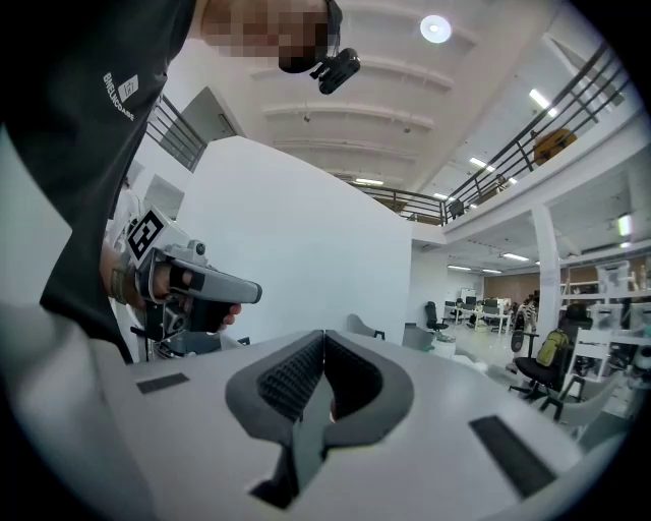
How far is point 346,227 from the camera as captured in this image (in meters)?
1.942

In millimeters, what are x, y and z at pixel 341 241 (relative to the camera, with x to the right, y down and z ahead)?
(190, -198, 1908)

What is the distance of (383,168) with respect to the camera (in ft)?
20.143

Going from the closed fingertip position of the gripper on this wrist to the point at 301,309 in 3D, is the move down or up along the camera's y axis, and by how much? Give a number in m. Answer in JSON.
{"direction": "down", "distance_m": 0.561}

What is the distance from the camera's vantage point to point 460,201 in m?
3.343

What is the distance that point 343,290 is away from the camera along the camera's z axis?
181.5 centimetres

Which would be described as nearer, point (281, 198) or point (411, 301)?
point (281, 198)

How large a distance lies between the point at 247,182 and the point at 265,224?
756mm

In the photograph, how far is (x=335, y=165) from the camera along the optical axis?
649.2cm

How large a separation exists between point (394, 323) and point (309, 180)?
2.216 m

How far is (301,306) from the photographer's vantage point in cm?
175.4

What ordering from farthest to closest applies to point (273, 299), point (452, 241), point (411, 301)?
point (411, 301)
point (452, 241)
point (273, 299)

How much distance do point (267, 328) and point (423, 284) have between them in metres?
5.079

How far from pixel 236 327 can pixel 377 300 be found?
178.0cm

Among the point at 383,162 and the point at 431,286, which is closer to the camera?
the point at 431,286

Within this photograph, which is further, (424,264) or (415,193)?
(424,264)

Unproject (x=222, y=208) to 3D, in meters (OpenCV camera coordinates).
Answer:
(-1.468, -0.701, 1.895)

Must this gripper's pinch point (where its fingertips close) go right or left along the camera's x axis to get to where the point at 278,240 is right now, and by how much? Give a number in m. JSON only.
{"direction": "left", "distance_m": 0.584}

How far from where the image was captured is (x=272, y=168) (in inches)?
79.72

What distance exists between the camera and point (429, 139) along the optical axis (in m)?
3.937

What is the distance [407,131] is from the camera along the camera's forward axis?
4.006m

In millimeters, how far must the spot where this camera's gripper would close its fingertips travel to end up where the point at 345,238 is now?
1851

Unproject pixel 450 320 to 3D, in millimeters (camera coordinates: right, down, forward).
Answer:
(5648, 2845, 5638)

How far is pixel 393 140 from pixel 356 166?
2046 millimetres

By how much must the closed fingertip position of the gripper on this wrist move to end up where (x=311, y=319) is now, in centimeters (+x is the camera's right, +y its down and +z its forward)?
(-16.0, 67.0, 163.3)

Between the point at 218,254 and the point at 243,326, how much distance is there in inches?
38.23

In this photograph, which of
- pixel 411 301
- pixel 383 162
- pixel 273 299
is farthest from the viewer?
pixel 383 162
